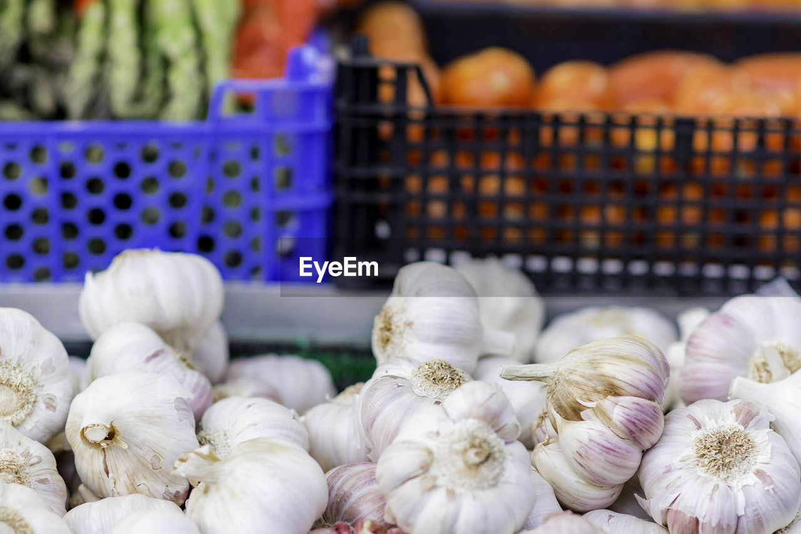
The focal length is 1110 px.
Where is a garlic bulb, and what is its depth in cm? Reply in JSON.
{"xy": [598, 416], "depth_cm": 45.9}
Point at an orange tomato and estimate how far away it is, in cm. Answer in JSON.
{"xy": [488, 80], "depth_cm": 82.3}
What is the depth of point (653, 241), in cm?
63.5
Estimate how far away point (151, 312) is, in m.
0.54
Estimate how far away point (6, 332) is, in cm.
48.8
